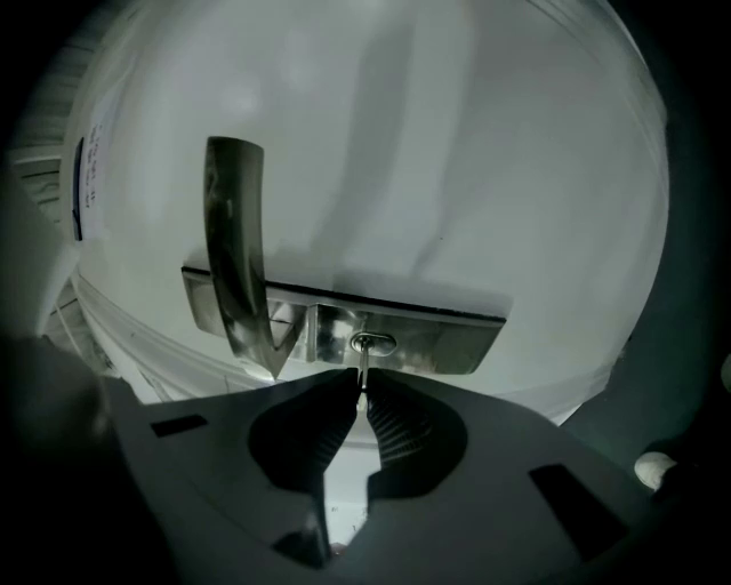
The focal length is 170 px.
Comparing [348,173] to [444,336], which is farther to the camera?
[444,336]

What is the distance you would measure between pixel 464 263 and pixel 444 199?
0.052 m

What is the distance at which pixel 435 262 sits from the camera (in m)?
0.127

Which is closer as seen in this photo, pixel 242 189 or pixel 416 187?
pixel 242 189

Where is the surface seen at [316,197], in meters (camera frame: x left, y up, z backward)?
(0.034, 0.064, -0.110)

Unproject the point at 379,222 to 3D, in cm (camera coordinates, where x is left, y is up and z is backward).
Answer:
(-1.0, 4.7, -11.7)

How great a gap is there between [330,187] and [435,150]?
0.078 metres

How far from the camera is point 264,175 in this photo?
0.337ft

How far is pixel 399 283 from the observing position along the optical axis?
0.134 m

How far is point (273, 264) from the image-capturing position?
0.129 metres

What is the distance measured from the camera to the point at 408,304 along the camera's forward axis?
0.460 ft

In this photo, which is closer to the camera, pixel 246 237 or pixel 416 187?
pixel 246 237

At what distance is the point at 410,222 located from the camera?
0.382ft

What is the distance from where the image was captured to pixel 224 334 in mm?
149

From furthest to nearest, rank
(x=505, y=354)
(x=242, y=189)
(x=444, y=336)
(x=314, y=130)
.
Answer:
(x=505, y=354)
(x=444, y=336)
(x=314, y=130)
(x=242, y=189)

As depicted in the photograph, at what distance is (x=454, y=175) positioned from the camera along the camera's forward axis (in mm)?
102

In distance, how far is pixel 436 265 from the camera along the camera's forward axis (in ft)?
0.421

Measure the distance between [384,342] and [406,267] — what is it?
65 millimetres

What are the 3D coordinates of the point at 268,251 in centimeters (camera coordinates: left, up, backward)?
(7.7, 2.9, -12.5)

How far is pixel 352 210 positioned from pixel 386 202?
0.024 metres

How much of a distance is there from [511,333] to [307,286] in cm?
21.4

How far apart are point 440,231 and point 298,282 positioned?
11.7 centimetres

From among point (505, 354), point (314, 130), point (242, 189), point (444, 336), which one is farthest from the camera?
point (505, 354)
